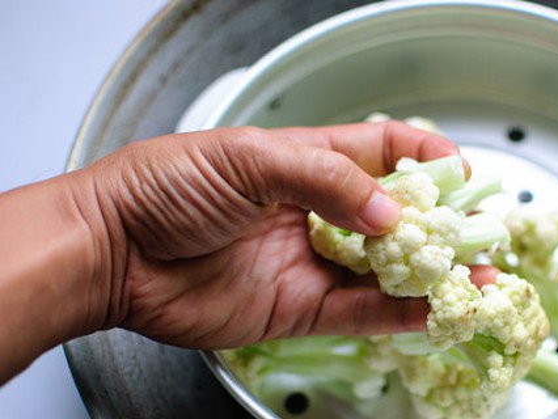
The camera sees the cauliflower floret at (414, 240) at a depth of 527 mm.
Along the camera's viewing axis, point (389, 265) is 535 mm out.
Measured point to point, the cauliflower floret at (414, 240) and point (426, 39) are 181 mm apart.
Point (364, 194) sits 525 mm from the camera.
